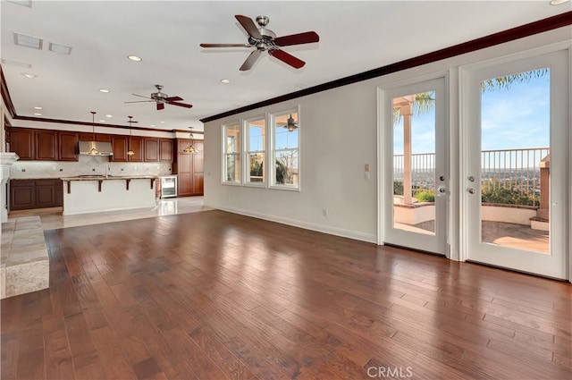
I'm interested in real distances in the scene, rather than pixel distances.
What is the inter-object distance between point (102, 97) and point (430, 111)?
634 cm

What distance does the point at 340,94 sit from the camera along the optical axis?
15.6 ft

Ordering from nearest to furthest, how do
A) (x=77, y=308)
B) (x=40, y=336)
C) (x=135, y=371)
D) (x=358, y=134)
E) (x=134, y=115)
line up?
(x=135, y=371), (x=40, y=336), (x=77, y=308), (x=358, y=134), (x=134, y=115)

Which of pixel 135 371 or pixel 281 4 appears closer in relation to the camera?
pixel 135 371

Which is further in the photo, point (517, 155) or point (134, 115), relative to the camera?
point (134, 115)

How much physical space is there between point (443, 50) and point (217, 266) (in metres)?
3.89

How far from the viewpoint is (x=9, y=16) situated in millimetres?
2748

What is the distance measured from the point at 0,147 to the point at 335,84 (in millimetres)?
5767

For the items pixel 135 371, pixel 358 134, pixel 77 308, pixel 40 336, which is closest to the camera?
pixel 135 371

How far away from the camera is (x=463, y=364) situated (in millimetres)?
1648

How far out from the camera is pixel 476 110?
132 inches

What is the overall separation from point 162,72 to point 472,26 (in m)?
4.18

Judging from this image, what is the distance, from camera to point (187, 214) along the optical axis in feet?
23.5

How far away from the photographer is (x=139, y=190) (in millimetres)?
8094

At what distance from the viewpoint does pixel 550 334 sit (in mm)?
1938

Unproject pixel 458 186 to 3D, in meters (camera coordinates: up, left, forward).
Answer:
(0.05, -2.17, 3.50)

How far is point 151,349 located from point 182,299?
72 centimetres

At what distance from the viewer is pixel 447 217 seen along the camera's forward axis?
11.8ft

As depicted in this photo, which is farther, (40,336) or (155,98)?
(155,98)

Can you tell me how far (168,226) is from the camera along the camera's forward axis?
18.5 feet

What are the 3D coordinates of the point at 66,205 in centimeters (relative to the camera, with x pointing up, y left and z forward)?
(-38, 543, 685)

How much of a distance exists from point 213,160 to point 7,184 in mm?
5165

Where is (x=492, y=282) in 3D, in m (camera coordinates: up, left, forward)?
(-0.95, -2.10, 2.82)
